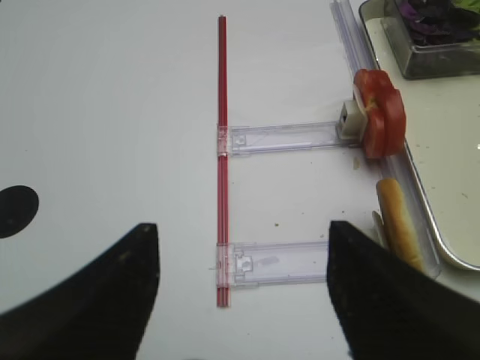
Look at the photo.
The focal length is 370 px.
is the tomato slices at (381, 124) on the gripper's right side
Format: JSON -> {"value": true}
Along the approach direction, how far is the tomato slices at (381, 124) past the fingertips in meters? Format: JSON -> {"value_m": 0.218}
